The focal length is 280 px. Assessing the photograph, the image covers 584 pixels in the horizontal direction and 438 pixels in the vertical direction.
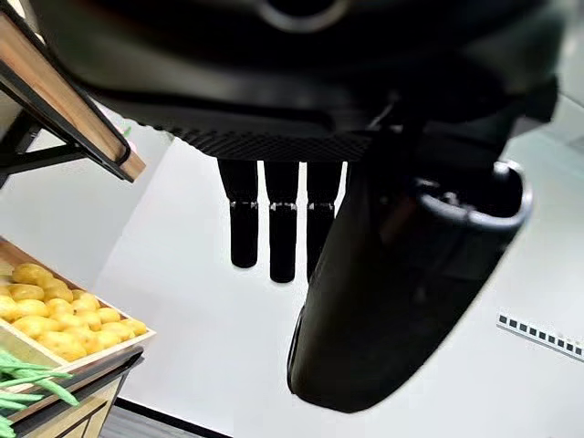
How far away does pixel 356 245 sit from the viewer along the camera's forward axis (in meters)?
0.06

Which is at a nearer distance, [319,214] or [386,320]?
[386,320]

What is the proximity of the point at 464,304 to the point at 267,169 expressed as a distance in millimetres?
102

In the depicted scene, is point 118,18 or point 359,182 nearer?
point 118,18

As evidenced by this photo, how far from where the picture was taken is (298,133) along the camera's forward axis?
0.204 feet

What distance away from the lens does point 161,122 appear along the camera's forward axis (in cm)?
6.2

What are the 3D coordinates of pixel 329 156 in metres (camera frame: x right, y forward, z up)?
(0.007, 0.081, 0.022)

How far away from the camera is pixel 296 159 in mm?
89

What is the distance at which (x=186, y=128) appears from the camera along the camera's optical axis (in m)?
0.07

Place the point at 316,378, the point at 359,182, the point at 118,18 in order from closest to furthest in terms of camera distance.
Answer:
the point at 118,18 < the point at 359,182 < the point at 316,378

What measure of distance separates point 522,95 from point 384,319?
5.3 centimetres

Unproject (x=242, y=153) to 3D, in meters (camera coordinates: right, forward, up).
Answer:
(-0.021, 0.090, 0.025)

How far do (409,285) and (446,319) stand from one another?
1.5 cm

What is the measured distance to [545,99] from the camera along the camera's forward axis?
0.05 m

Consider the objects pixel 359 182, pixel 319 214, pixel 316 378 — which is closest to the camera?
pixel 359 182

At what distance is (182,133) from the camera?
7.1cm

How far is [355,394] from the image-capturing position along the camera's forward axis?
86mm

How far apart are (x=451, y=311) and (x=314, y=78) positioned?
0.187 feet

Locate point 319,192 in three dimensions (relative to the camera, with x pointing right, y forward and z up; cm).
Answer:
(0.7, 14.4, 2.0)

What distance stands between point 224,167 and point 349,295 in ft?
0.29

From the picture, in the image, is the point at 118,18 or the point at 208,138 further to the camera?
the point at 208,138

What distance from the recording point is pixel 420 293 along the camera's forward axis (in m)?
0.06

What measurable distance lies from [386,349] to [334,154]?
0.06 metres
